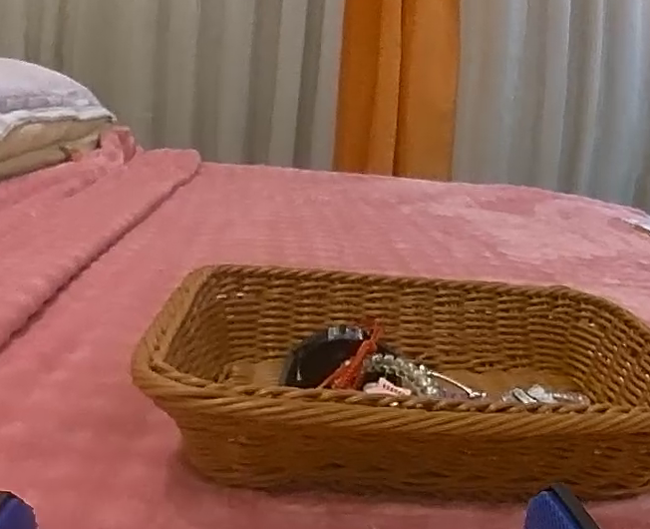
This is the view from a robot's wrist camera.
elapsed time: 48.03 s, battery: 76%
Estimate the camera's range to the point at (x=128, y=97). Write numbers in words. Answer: One hundred ninety-eight centimetres
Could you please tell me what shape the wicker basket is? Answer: The basket is roughly rectangular with rounded corners.
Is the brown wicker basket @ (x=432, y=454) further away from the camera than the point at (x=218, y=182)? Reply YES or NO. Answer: NO
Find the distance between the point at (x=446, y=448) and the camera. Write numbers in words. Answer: Twenty-five centimetres
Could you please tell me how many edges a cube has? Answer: 12 edges
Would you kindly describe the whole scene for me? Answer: A brown wicker basket holding a few small items, including something round and black and some beaded pieces, sits on a bed with a pink cover. Pillows or folded bedding are stacked at the left, and pale curtains with an orange panel hang in the background. Two blue gripper tips show at the bottom edge.
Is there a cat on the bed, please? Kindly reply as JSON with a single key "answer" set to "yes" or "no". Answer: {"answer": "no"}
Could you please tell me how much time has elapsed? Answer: 48.03 s
